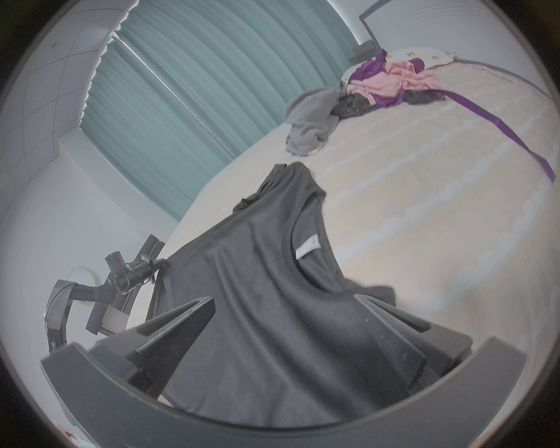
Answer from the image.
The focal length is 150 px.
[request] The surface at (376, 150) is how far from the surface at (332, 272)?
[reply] 21.0 cm
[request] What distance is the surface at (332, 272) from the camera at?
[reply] 13.9 cm
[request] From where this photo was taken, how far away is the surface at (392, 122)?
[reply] 22.5 cm
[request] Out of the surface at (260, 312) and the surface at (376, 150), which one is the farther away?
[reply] the surface at (376, 150)
